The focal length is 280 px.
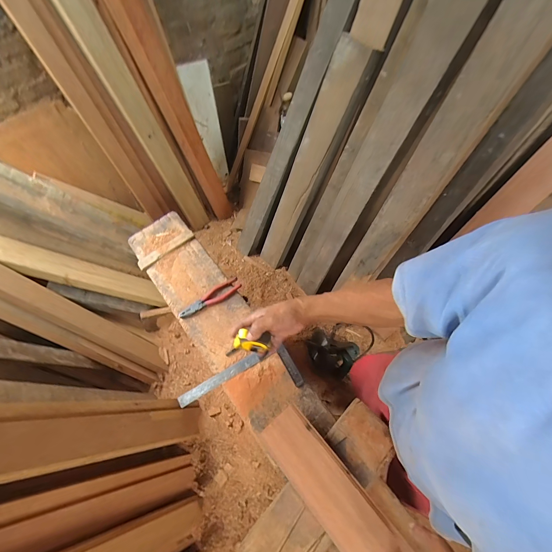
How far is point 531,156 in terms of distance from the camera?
848 millimetres

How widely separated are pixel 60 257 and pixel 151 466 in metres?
0.795

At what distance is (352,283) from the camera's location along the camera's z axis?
1144 millimetres

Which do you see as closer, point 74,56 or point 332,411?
point 74,56

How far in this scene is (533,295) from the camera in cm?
20.3

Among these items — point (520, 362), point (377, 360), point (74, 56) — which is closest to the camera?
point (520, 362)

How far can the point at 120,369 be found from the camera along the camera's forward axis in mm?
1024

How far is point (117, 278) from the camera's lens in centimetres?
115.0

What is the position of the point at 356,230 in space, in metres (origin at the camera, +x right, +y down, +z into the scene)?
(0.303, -0.172, 1.059)

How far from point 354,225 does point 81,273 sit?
103.4 cm

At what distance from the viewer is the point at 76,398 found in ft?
2.575

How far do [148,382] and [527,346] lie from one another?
1.165 metres

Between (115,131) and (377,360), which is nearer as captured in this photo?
(377,360)

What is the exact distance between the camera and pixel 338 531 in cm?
53.0

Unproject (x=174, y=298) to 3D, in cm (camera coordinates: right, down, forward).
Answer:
(-29.8, 6.5, 82.9)

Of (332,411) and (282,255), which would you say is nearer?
(332,411)

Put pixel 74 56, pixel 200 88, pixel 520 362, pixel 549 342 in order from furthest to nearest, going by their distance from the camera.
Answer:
1. pixel 200 88
2. pixel 74 56
3. pixel 520 362
4. pixel 549 342

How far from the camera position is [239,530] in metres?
0.799

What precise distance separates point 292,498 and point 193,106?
158.2 cm

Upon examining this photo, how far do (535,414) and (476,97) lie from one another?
73.8cm

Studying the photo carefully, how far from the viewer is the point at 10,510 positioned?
0.510m

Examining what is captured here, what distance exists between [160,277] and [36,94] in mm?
891

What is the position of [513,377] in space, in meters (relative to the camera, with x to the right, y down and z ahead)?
(0.188, 0.080, 0.224)
